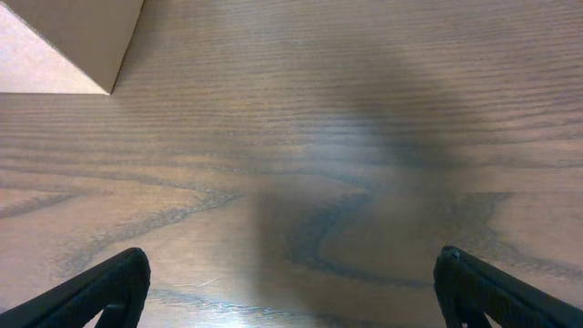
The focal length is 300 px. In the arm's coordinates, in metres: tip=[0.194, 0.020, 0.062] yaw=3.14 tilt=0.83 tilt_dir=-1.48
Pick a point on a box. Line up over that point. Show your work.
Box: at (66, 36)
Spot straight below the gripper: (303, 278)
Error right in the picture ≈ -0.145 m
Error up in the picture ≈ 0.139 m
Picture right, in the arm's axes = (cos(yaw), sin(yaw)) = (cos(3.14), sin(3.14)) = (-1.000, 0.002)
Picture up, in the arm's axes = (-sin(yaw), cos(yaw)) = (-0.002, -1.000)
Move = error right * picture right + error up * picture up = -0.145 * (-1.000, 0.002) + 0.139 * (-0.002, -1.000) = (0.145, -0.139) m
Target = tip + move = (0.194, 0.020) + (0.145, -0.139) = (0.339, -0.119) m
Distance to move = sqrt(0.145^2 + (-0.139)^2) = 0.201 m
Lined up to begin with (within 0.02 m)? 0.201 >= 0.02, so no
